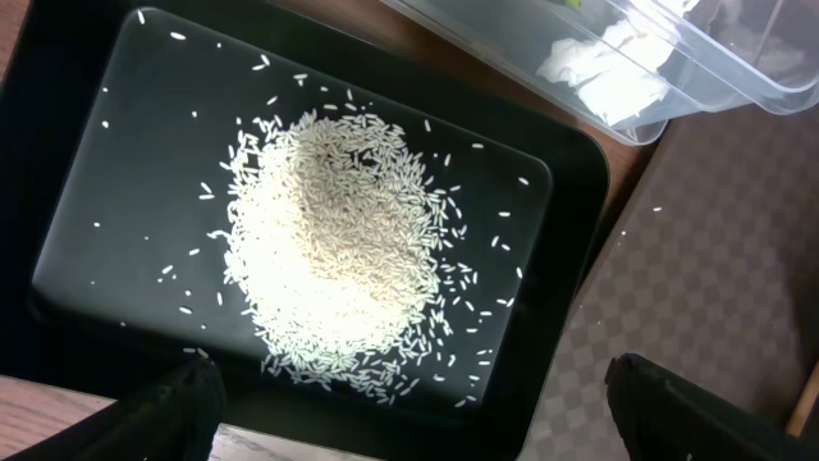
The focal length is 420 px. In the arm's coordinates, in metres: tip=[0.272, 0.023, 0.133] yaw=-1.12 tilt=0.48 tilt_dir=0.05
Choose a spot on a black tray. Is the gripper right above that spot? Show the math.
Black tray: at (95, 357)
Where the gripper would land: (360, 287)
Error right in the image: about -0.130 m
Error up in the image: about -0.032 m
Image right, in the arm's axes = (cos(yaw), sin(yaw)) = (cos(-1.12), sin(-1.12)) = (0.436, -0.900)
Image up, in the arm's axes = (-sin(yaw), cos(yaw)) = (0.900, 0.436)
Move = error right * image right + error up * image up = -0.130 * (0.436, -0.900) + (-0.032) * (0.900, 0.436) = (-0.085, 0.103) m
Target = tip + move = (0.272, 0.023) + (-0.085, 0.103) = (0.187, 0.126) m
Distance to move = sqrt((-0.085)^2 + 0.103^2) = 0.134 m
Lined up (within 0.02 m)? 0.134 >= 0.02, so no
